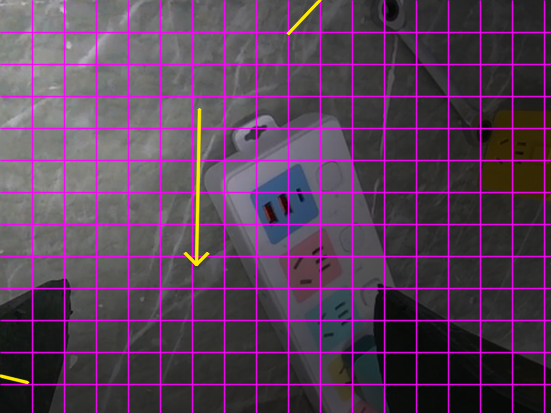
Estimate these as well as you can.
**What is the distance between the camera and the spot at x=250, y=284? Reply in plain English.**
Roughly 0.323 metres from the viewpoint.

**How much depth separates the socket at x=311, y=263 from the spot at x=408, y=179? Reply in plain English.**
It's 0.069 metres farther away.

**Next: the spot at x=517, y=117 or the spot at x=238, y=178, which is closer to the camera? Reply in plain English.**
The spot at x=238, y=178 is closest.

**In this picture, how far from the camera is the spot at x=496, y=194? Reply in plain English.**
Depth: 0.419 metres.

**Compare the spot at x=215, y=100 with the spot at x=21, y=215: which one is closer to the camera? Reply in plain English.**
I'd say the spot at x=21, y=215.

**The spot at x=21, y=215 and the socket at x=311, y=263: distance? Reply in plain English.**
Around 0.156 metres, point to point.

